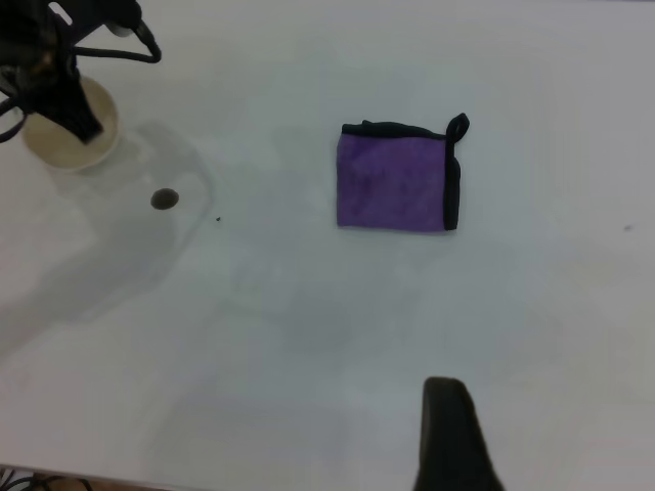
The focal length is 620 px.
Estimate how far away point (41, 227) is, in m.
0.60
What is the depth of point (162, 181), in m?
0.62
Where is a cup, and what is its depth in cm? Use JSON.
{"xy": [71, 143], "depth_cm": 59.4}
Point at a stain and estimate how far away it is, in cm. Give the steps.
Location: (165, 201)
Endpoints: (150, 199), (178, 199)
Apparent size = 178 - 150 = 28 px
Physical size ≈ 2.7 cm
Depth = focal length · physical size / apparent size = 620 · 2.7 / 28 = 59.8 cm
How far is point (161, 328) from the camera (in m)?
0.53
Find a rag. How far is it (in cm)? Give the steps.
Location: (396, 183)
Endpoints: (337, 173), (460, 173)
Apparent size = 460 - 337 = 123 px
Physical size ≈ 11.6 cm
Depth = focal length · physical size / apparent size = 620 · 11.6 / 123 = 58.5 cm
